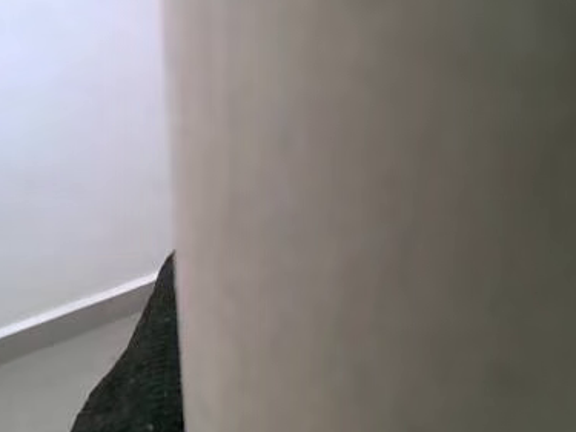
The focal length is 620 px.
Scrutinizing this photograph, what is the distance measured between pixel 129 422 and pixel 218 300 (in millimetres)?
18

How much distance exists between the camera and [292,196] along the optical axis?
62 mm

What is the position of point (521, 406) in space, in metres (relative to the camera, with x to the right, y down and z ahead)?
(0.024, 0.019, 0.062)

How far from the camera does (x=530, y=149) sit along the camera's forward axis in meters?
0.056

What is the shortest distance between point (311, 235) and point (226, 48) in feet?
0.069

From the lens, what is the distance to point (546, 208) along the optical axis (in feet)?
0.188

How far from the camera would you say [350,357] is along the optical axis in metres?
0.063

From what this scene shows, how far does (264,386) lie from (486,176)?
31 mm

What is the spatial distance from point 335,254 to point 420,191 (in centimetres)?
1.0

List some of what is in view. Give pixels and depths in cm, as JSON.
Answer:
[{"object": "leg", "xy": [456, 226], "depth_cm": 5.8}]

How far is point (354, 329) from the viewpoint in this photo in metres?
0.062

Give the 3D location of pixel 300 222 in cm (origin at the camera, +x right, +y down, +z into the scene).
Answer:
(0.1, 0.1, 6.2)

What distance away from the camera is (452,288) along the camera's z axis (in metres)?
0.060

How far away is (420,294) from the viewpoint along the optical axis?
0.198 ft

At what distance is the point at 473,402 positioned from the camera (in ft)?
0.204
